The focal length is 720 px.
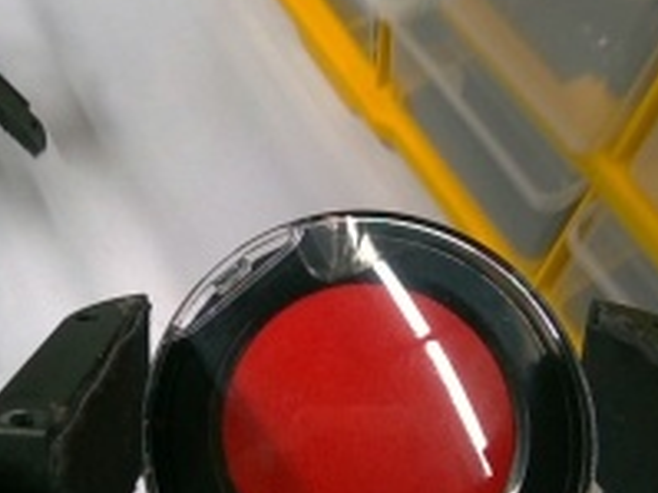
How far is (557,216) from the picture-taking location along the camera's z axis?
0.255 metres

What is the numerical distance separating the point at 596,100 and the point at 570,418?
0.138 metres

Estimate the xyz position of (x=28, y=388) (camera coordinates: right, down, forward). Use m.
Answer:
(-0.030, 0.014, 0.069)

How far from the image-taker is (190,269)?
33.7 centimetres

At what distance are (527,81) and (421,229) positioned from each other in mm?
148

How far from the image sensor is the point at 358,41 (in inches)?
13.87

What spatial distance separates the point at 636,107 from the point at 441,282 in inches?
5.18

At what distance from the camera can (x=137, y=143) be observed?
0.370 meters

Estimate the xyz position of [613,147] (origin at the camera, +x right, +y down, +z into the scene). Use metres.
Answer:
(0.081, -0.028, 0.211)

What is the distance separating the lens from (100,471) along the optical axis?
0.238ft

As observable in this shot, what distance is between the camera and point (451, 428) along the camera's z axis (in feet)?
0.272

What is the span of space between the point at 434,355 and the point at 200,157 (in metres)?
0.296

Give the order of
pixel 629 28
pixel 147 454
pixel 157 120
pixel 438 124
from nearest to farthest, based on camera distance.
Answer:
pixel 147 454 → pixel 629 28 → pixel 438 124 → pixel 157 120

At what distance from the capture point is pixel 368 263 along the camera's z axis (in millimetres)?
88

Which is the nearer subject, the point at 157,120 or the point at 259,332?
the point at 259,332

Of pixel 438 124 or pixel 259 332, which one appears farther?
pixel 438 124

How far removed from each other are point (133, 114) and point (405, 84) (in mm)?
146

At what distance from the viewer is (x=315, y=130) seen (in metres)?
0.370

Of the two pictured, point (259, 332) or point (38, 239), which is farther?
point (38, 239)

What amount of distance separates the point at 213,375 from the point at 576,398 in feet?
0.139

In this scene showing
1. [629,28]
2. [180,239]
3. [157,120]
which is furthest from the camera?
[157,120]

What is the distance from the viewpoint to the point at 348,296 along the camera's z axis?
0.087 metres

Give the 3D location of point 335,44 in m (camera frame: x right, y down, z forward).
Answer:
(0.003, -0.099, 0.363)
